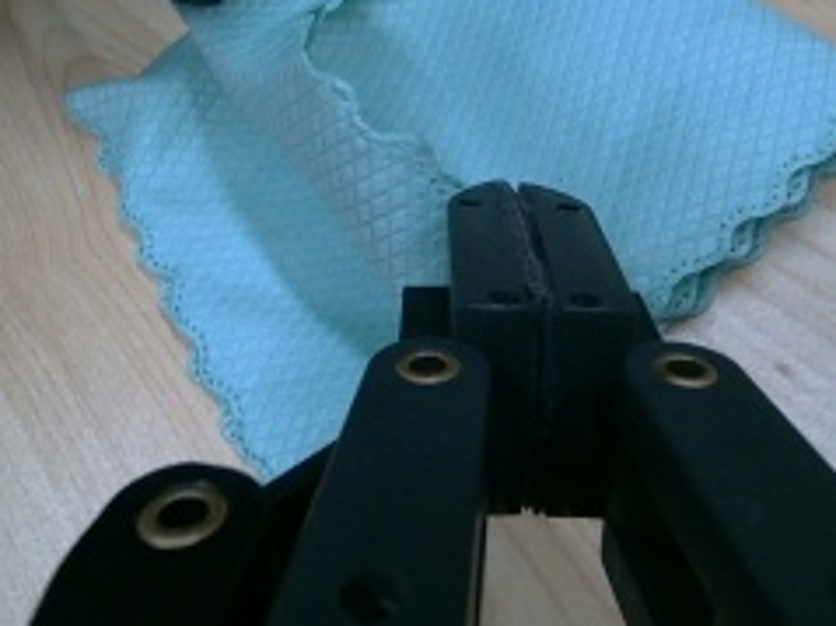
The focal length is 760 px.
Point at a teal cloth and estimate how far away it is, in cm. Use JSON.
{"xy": [459, 40], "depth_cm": 15.8}
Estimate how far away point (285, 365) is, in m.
0.12
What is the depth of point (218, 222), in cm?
15.0
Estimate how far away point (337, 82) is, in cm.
12.2
